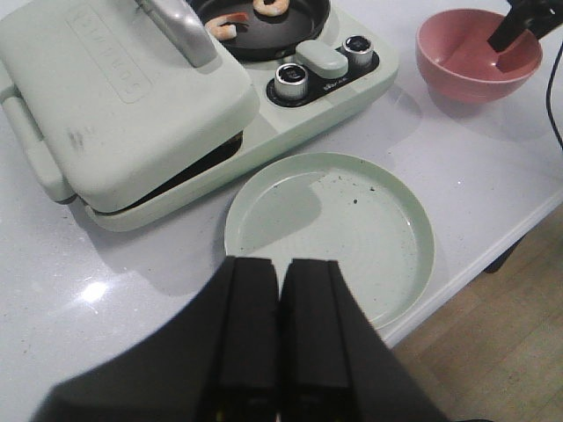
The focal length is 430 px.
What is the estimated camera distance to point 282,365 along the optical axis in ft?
0.261

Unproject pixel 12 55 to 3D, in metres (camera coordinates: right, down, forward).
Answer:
(-0.244, -0.123, 0.394)

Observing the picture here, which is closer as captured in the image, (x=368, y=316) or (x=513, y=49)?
(x=368, y=316)

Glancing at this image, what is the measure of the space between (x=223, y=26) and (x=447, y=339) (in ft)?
3.146

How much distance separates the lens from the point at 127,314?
360 millimetres

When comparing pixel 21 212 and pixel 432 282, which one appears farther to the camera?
pixel 21 212

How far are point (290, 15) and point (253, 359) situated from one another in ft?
1.651

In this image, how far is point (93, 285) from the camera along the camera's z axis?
37.4 cm

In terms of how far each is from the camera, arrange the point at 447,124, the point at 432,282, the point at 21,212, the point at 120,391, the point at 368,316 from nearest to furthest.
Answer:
the point at 120,391 < the point at 368,316 < the point at 432,282 < the point at 21,212 < the point at 447,124

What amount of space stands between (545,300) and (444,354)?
0.332 metres

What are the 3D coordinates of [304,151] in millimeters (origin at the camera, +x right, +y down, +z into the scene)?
(24, -43, 461)

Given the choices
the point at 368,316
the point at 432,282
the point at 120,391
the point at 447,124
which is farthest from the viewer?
the point at 447,124

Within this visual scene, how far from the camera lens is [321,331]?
83mm

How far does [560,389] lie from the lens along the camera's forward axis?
102.9 cm

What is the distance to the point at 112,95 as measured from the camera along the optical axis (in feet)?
1.152

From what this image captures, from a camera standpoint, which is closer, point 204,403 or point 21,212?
point 204,403

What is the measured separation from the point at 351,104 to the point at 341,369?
0.387 metres

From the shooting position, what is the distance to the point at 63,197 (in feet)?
1.127

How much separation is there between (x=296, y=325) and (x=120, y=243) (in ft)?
1.142

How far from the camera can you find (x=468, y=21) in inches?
20.25

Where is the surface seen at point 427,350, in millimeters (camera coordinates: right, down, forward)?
(363, 397, 1084)

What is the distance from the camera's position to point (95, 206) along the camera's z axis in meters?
0.331

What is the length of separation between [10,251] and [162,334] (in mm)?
386
